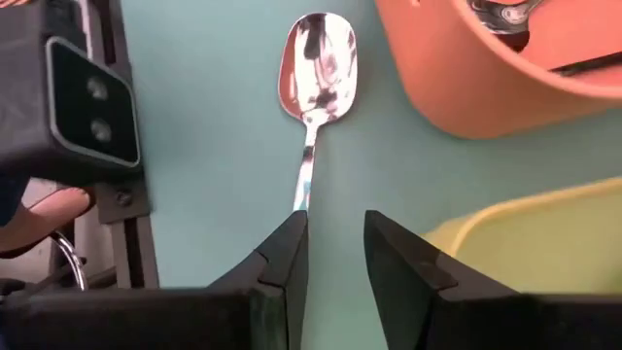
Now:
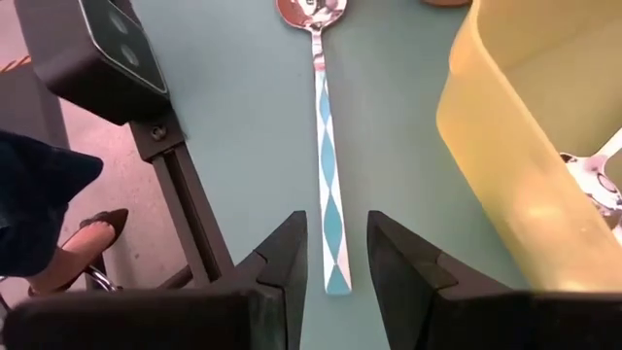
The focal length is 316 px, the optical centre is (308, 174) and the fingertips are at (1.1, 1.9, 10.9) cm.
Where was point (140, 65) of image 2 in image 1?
[111, 137]
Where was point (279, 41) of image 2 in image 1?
[273, 126]
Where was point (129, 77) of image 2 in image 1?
[88, 161]
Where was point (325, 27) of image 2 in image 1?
[321, 125]
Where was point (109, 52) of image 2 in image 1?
[72, 137]
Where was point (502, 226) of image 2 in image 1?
out of view
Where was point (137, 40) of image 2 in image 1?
[117, 103]
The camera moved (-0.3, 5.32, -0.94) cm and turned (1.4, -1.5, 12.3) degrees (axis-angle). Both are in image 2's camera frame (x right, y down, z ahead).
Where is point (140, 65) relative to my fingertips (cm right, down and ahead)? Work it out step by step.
Match in image 1: (111, 137)
Lens distortion: small
Without the rotation = (111, 137) rotated by (-1.4, 1.5, -12.3) degrees = (120, 186)
Disparity in y = 186 - 65 = 121 px
Pixels from centre = 186 - 174 = 12 px
Depth = (focal length * move down - pixels from centre * move ahead) / disparity = (316 * 5.32 - 12 * (-0.94)) / 121 = (1681.12 - (-11.28)) / 121 = 1692.4 / 121 = 14.0 cm
Right of the camera = (x - centre x) * depth / focal length = (140 - 308) * 14.0 / 316 = -7.4 cm
Down from the camera = (y - centre y) * depth / focal length = (65 - 174) * 14.0 / 316 = -4.8 cm
From the fingertips = (right, down, depth) - fingertips = (-7.4, -4.8, 14.0) - (1.1, 1.9, 10.9) = (-8.5, -6.7, 3.1) cm
Between the fingers? no
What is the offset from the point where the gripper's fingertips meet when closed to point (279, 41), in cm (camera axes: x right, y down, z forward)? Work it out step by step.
Match in image 1: (273, 126)
Lens distortion: small
Without the rotation = (273, 126) rotated by (-1.4, 1.5, -12.3) degrees = (273, 142)
Disparity in y = 142 - 41 = 101 px
Pixels from centre = 142 - 174 = -32 px
Depth = (focal length * move down - pixels from centre * move ahead) / disparity = (316 * 5.32 - (-32) * (-0.94)) / 101 = (1681.12 - 30.08) / 101 = 1651.04 / 101 = 16.3 cm
Right of the camera = (x - centre x) * depth / focal length = (279 - 308) * 16.3 / 316 = -1.5 cm
Down from the camera = (y - centre y) * depth / focal length = (41 - 174) * 16.3 / 316 = -6.9 cm
From the fingertips = (right, down, depth) - fingertips = (-1.5, -6.9, 16.3) - (1.1, 1.9, 10.9) = (-2.6, -8.8, 5.4) cm
Between the fingers? no
